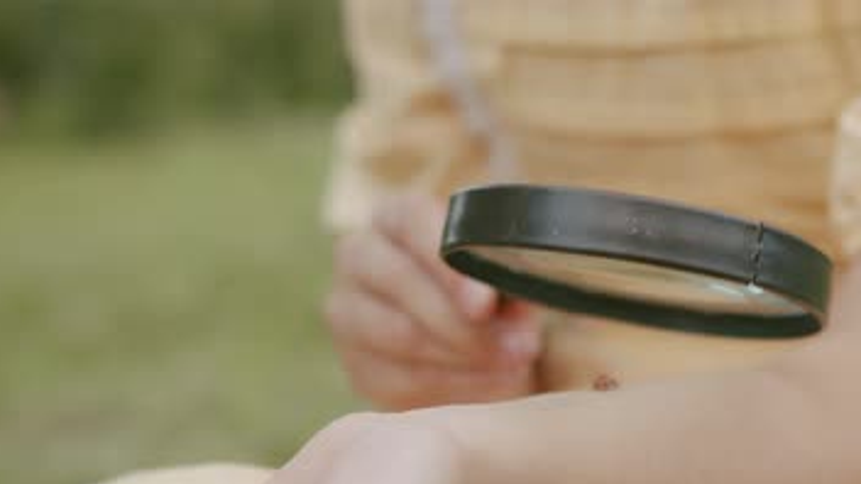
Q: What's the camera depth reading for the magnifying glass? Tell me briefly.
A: Roughly 525 mm.
